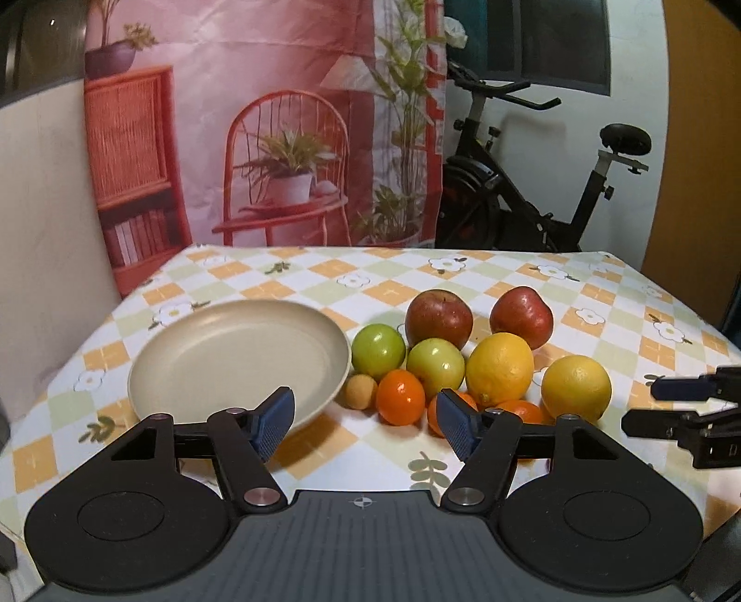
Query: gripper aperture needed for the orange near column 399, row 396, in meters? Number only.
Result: 0.036
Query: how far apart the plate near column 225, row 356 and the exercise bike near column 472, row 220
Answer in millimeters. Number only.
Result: 1355
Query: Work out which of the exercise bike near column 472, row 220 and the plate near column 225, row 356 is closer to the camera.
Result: plate
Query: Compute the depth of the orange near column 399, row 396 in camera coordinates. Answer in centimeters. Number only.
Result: 23.9
